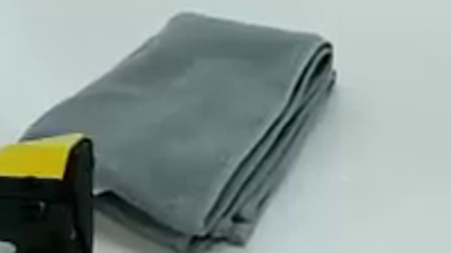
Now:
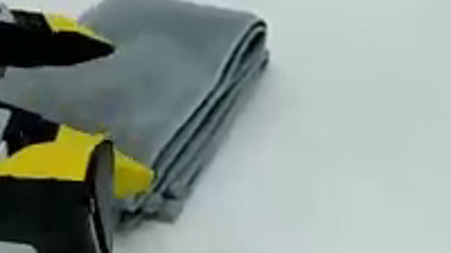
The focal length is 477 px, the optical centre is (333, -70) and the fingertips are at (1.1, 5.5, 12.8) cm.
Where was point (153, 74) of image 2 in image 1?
[219, 98]
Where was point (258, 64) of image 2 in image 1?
[325, 85]
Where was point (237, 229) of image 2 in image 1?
[302, 249]
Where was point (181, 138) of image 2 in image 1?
[251, 162]
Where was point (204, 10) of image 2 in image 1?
[268, 32]
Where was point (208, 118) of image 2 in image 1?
[277, 141]
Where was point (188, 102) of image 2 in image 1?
[256, 126]
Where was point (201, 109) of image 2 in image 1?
[271, 132]
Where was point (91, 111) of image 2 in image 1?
[158, 137]
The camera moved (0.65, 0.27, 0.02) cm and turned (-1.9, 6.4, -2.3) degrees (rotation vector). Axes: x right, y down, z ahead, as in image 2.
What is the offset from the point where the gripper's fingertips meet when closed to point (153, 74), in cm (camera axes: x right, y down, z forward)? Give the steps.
In image 1: (219, 98)
Lens distortion: too large to triangulate
Depth by eye: about 28.8 cm
Right of the camera: about -11.8 cm
Down from the camera: about 9.4 cm
From the fingertips = (right, down, depth) - fingertips = (-11.8, 9.4, 28.8) - (1.1, 5.5, 12.8) = (-12.9, 3.9, 16.0) cm
If I closed now, would that point be between the fingertips? no
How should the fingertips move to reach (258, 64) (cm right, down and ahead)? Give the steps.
In image 1: (325, 85)
Lens distortion: small
With the camera's turn undone = (325, 85) rotated by (1.9, -6.4, 2.3) degrees = (266, 67)
Parallax in x = 266 - 258 = 8 px, too small to triangulate
Depth by eye: about 34.6 cm
Right of the camera: about -5.7 cm
Down from the camera: about 10.1 cm
From the fingertips = (right, down, depth) - fingertips = (-5.7, 10.1, 34.6) - (1.1, 5.5, 12.8) = (-6.8, 4.6, 21.8) cm
If I closed now, would that point be between the fingertips? no
